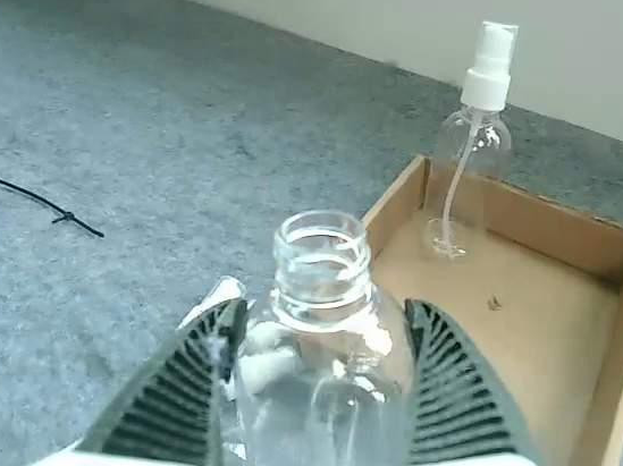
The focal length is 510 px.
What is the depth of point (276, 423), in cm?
10.1
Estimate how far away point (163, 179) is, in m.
0.377
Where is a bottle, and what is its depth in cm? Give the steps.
Pixel: (325, 362)
Edge pixels: (240, 347), (410, 347)
Span in pixels = 410 - 240 = 170 px
True span ≈ 3.5 cm
Depth = focal length × true span / span in pixels = 510 × 3.5 / 170 = 10.5 cm
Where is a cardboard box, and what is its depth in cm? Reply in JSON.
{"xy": [554, 296], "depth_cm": 31.1}
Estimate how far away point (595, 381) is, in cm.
27.2
